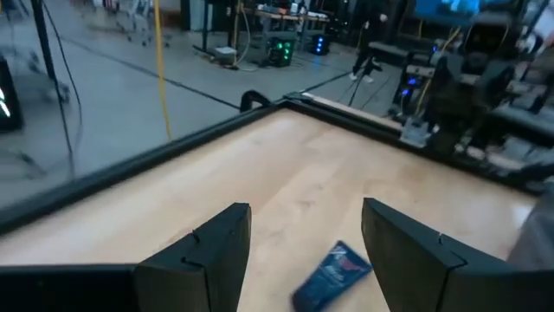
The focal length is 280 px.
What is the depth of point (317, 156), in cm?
50.4
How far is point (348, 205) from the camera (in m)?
0.394
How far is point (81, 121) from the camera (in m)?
2.154
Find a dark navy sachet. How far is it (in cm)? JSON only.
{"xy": [343, 268], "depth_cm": 27.4}
